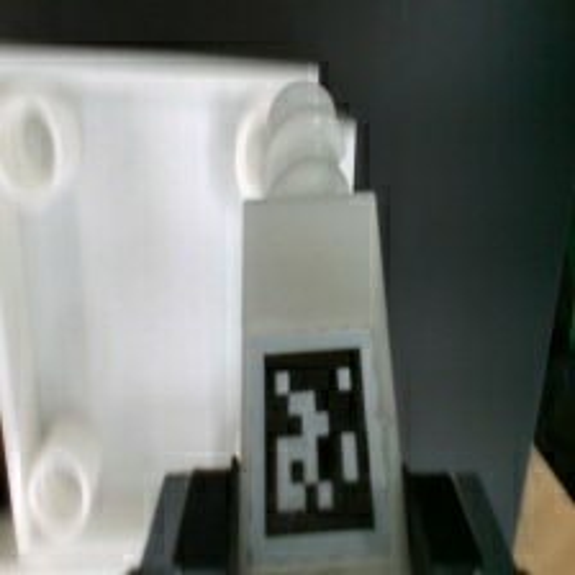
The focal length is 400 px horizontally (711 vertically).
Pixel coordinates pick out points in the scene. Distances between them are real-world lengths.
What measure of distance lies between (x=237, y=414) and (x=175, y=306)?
0.057 meters

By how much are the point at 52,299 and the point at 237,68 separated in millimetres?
131

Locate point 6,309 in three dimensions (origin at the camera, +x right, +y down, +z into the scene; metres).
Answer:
(-0.159, 0.008, 0.226)

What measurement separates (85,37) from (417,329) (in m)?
0.217

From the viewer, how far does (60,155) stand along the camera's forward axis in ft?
0.704

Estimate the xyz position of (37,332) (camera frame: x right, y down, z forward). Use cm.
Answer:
(-15.0, 1.6, 23.9)

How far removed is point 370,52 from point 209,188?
102 mm

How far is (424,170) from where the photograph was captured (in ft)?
0.809

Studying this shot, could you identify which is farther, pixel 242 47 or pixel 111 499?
pixel 111 499

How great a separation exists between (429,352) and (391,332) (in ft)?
0.093

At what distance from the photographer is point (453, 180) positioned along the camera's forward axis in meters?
0.250

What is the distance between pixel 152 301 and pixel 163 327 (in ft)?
0.036

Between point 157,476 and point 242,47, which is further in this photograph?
point 157,476

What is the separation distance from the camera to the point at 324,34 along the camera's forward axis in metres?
0.225

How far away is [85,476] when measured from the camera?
244mm

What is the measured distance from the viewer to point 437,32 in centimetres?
23.2

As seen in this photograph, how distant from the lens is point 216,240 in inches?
9.46

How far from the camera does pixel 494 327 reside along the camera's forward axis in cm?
27.4

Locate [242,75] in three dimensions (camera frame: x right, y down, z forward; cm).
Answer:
(-2.7, -6.4, 22.4)

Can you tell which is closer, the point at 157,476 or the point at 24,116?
the point at 24,116

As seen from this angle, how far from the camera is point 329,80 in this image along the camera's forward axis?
230 millimetres
